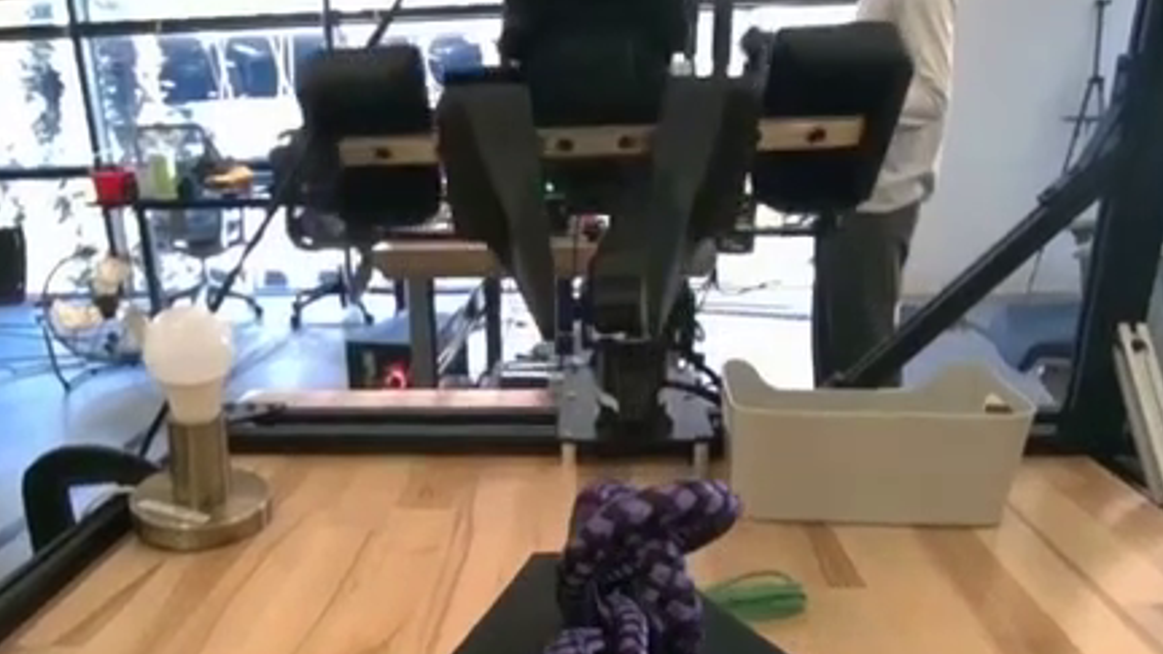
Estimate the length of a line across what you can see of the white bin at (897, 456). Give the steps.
True size ≈ 18.5 cm
Opposite edges: (729, 441), (1022, 447)
Size in the image = √((1022 - 729)² + (447 - 441)²) = 293 px
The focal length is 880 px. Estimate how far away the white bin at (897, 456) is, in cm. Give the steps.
Depth = focal length · true size / size in the image = 880 · 18.5 / 293 = 55.6 cm
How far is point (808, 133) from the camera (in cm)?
27.6
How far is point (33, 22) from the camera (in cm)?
397.6
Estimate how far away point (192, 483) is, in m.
0.601
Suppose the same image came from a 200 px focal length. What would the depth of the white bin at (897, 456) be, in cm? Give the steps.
Depth = focal length · true size / size in the image = 200 · 18.5 / 293 = 12.6 cm
